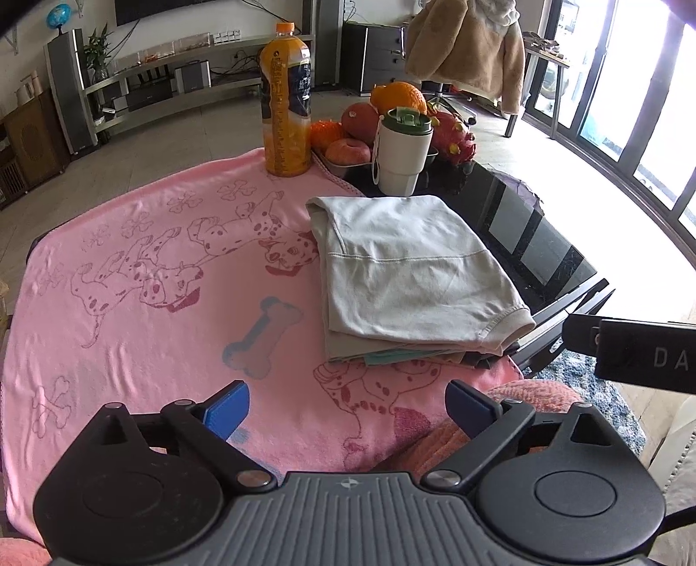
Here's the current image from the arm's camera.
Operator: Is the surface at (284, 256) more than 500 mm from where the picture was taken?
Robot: no
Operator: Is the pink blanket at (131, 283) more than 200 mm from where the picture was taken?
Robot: yes
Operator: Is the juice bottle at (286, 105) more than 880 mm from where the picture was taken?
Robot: no
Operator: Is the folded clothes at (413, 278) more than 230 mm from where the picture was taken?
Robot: yes
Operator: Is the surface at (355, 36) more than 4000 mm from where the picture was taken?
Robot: no
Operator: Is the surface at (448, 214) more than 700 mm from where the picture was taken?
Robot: no
